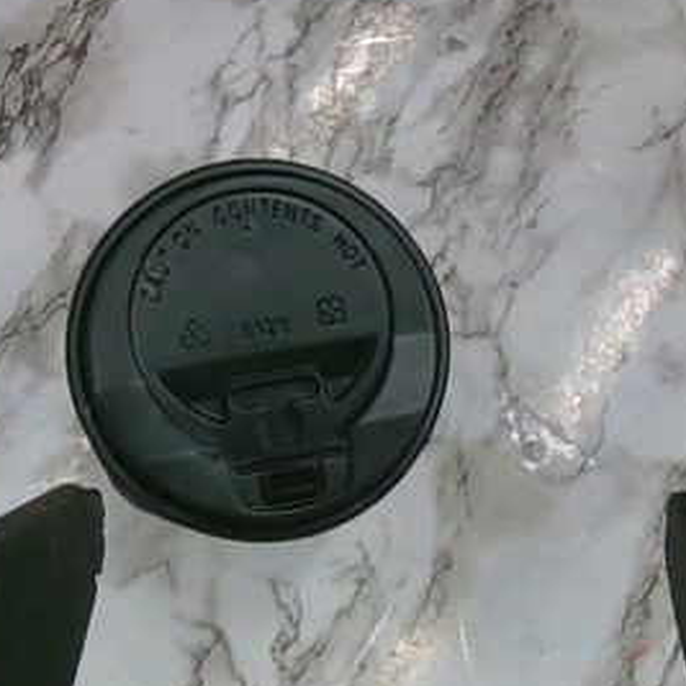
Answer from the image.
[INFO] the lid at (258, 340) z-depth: 22.9 cm.
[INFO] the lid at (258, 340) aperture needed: 8.6 cm.
